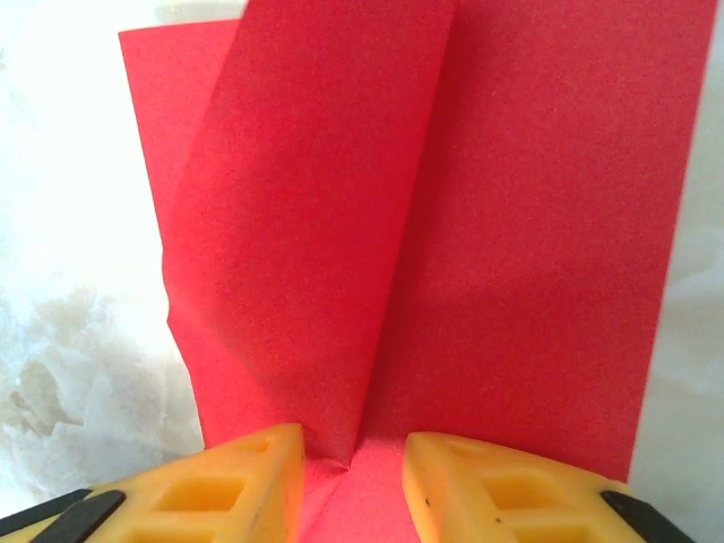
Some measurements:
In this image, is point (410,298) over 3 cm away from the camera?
yes
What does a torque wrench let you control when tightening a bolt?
It lets you control how much turning force is applied to the bolt.
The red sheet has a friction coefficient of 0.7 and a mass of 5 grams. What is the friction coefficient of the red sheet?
0.7
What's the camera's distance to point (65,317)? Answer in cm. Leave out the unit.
13.3
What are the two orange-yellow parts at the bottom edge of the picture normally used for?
gripping objects
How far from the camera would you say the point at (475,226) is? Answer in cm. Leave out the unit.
6.9
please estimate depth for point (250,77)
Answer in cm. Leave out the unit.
7.7
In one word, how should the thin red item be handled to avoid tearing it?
gently
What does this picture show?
A folded red sheet lies on a pale, blotchy surface, with two orange-yellow gripper fingers at the bottom edge.
